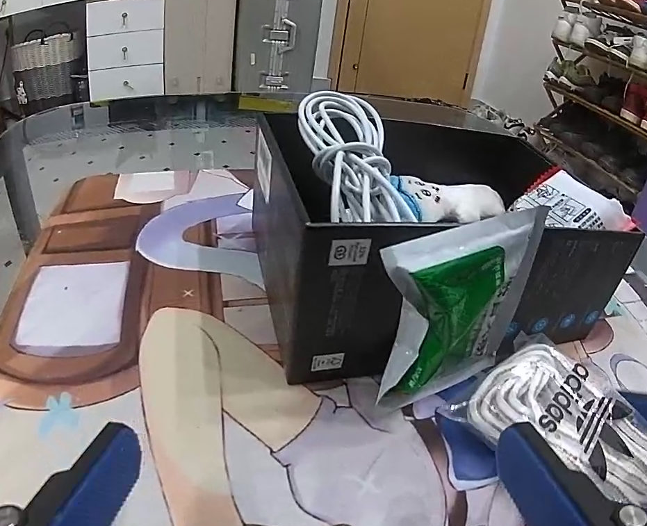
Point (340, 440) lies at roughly 148 mm from the camera.
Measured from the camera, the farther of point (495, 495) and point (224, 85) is point (224, 85).
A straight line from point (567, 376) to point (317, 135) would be 156 mm long.
